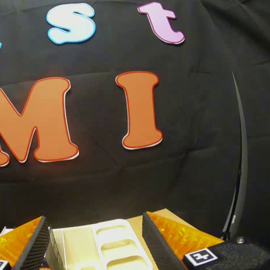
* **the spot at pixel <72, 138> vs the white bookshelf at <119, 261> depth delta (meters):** 0.247
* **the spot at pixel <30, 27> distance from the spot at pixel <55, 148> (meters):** 0.516
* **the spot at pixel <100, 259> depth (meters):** 0.329
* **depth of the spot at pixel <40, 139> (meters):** 0.538
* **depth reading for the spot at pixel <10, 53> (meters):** 0.471
